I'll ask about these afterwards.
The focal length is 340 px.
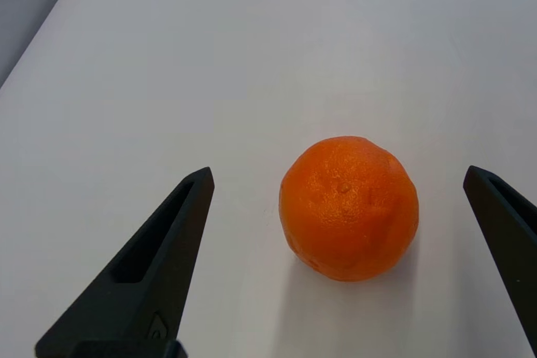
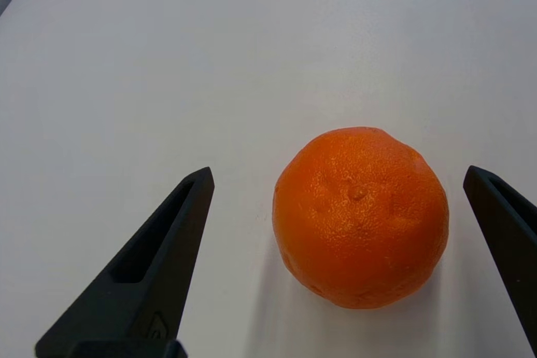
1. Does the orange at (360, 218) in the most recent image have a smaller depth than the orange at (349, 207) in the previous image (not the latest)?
Yep
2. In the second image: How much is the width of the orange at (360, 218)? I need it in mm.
68 mm
